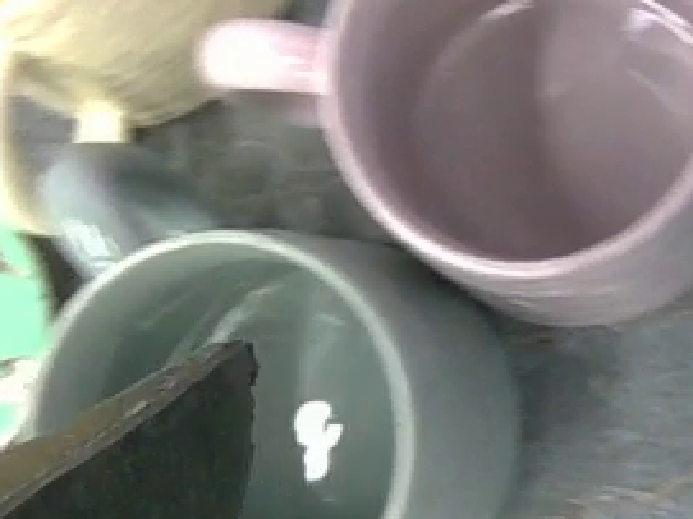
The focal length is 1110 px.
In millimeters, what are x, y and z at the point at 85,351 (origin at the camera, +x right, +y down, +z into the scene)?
(-56, 21, 267)

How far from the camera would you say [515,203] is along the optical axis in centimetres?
31.4

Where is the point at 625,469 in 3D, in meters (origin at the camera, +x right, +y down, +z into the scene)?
(0.077, 0.058, 0.296)

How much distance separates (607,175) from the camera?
0.306 m

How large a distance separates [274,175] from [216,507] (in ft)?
0.686

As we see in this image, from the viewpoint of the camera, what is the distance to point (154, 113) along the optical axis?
341 mm

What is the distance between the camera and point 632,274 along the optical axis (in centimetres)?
24.2

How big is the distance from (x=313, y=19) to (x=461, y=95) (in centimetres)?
5.3

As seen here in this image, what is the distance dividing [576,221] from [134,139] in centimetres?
13.9

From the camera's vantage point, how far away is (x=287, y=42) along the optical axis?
0.259m

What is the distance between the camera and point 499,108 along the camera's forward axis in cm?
31.9

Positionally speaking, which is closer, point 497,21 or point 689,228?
point 689,228

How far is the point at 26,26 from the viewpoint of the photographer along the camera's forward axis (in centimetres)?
28.2

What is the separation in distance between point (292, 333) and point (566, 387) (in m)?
0.082

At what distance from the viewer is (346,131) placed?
24.4cm

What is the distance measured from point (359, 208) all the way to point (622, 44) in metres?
0.090

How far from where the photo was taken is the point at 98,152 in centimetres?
28.0

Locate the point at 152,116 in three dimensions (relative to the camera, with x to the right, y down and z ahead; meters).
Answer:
(-0.055, -0.042, 0.343)

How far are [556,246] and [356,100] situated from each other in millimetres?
86
